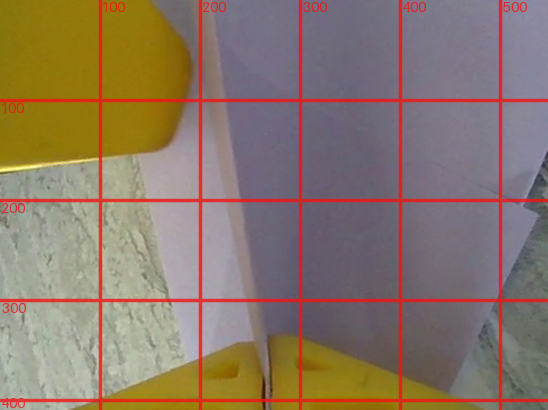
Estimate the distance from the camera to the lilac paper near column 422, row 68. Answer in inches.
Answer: 3.6 inches.
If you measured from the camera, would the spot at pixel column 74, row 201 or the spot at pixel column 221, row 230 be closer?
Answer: The spot at pixel column 221, row 230.
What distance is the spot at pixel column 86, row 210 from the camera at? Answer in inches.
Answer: 5.2 inches.
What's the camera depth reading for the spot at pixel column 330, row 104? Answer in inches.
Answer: 4.0 inches.
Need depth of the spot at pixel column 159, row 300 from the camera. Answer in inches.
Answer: 4.8 inches.
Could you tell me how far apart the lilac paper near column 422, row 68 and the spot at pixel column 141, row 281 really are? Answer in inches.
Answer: 2.9 inches.
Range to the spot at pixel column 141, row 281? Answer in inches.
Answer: 4.9 inches.
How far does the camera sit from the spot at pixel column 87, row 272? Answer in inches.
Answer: 5.2 inches.
